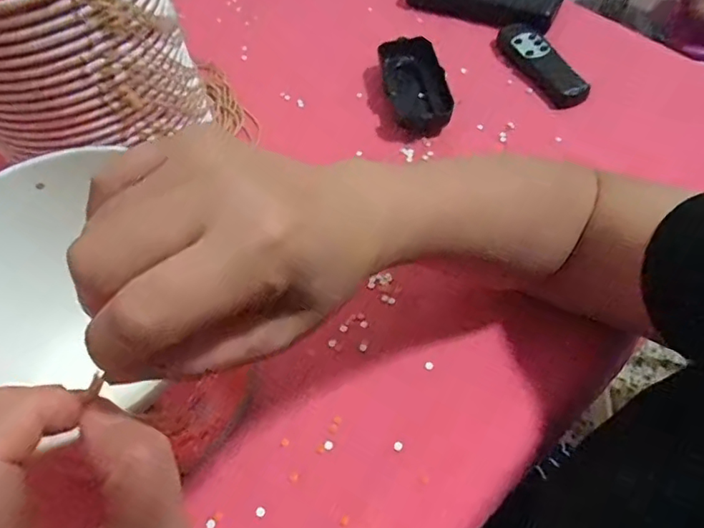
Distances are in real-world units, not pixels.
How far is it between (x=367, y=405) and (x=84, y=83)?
27.8cm

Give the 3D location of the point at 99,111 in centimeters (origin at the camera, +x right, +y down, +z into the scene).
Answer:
(-17.3, -10.4, 36.8)

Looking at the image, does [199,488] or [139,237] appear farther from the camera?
[199,488]

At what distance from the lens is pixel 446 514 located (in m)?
0.310

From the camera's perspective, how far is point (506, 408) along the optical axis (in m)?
0.338

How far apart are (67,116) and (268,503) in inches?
11.29

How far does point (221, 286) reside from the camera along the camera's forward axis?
0.144m

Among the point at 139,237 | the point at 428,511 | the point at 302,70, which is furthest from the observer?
the point at 302,70

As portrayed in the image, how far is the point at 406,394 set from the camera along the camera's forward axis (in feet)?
1.138

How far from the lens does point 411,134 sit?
1.557 ft

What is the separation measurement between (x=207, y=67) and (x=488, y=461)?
0.449 meters

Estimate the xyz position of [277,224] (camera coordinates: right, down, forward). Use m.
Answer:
(-0.021, -0.011, 0.153)

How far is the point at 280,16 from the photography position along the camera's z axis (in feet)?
1.890

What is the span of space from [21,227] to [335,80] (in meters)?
0.326

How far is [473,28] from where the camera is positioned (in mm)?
559

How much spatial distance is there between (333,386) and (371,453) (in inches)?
1.96

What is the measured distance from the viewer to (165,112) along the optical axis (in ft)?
1.318

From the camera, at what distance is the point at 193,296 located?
5.58 inches

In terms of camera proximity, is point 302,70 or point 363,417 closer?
point 363,417

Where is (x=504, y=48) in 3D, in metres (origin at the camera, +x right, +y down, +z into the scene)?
(0.149, -0.210, 0.522)

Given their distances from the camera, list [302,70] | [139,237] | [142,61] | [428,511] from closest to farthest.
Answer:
[139,237] < [428,511] < [142,61] < [302,70]

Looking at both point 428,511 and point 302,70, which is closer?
point 428,511

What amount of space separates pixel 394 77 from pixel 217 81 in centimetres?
17.5
